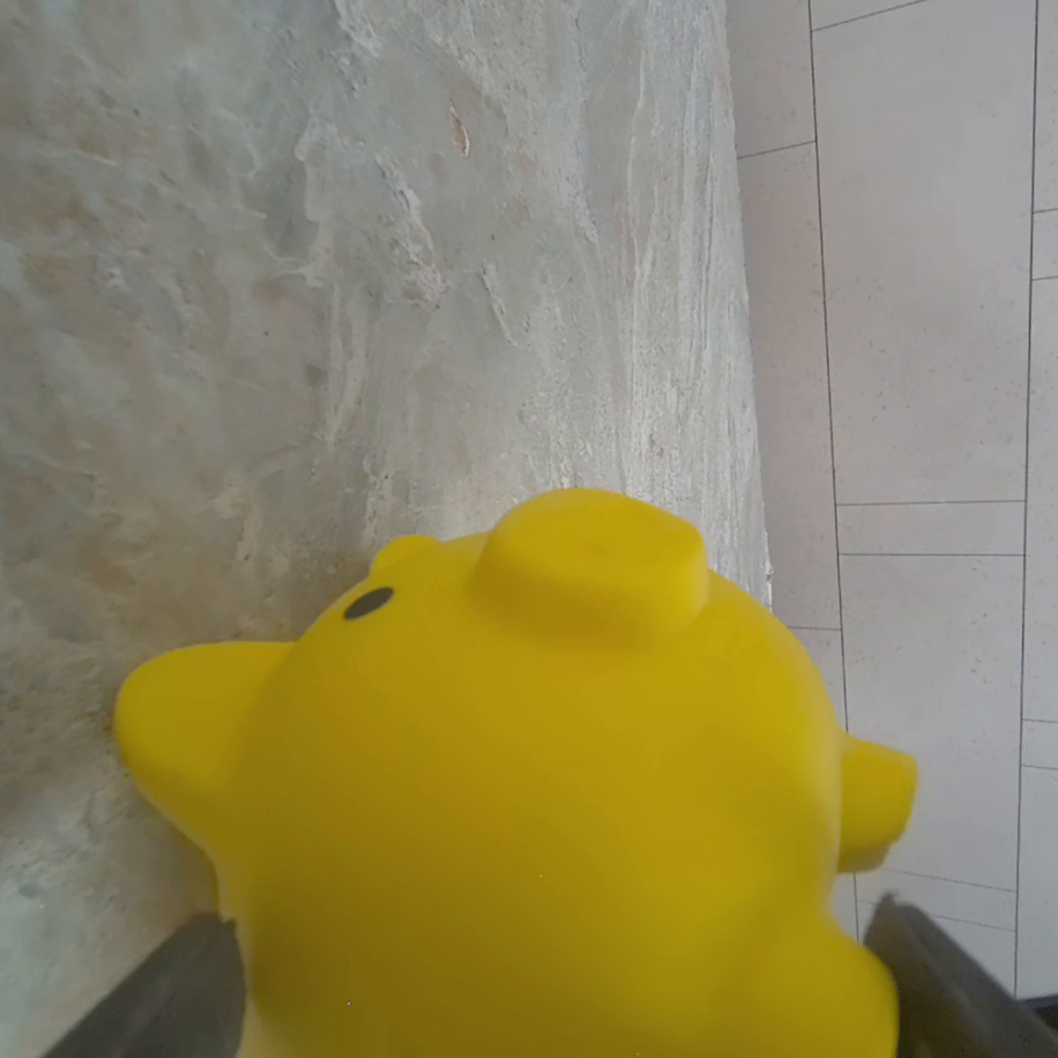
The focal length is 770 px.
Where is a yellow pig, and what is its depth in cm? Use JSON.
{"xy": [528, 801], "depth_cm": 8.3}
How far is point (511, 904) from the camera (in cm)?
8.0
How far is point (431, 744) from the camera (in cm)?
8.9
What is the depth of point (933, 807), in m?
0.64
